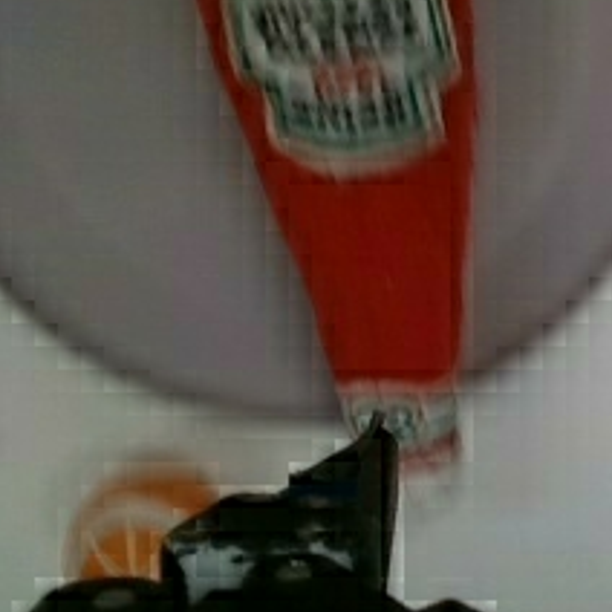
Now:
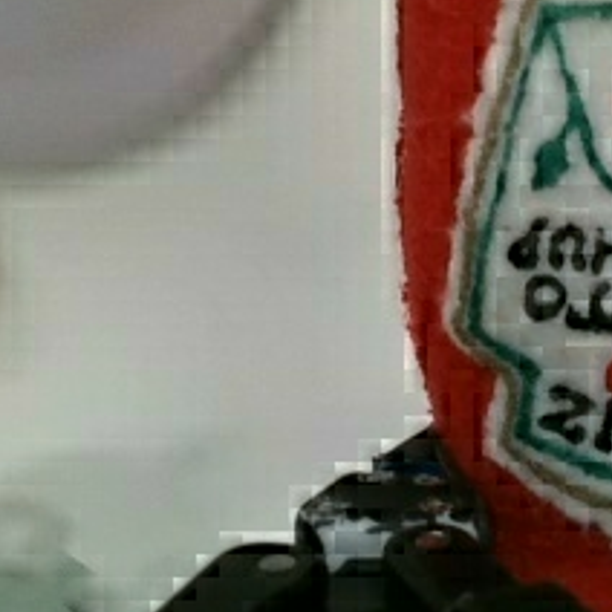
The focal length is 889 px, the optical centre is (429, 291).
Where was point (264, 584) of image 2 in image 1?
on the gripper
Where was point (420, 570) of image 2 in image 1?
on the gripper
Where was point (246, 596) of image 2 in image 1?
on the gripper
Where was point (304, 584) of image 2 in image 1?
on the gripper
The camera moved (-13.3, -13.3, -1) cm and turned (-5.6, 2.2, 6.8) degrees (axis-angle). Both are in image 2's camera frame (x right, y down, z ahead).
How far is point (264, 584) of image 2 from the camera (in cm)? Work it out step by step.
Same point in image 1: it moves with the camera, so can't triangulate
Depth by eye ≈ 9.9 cm
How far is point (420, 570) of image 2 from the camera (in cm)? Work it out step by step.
Same point in image 1: it moves with the camera, so can't triangulate
Depth by eye ≈ 10.3 cm
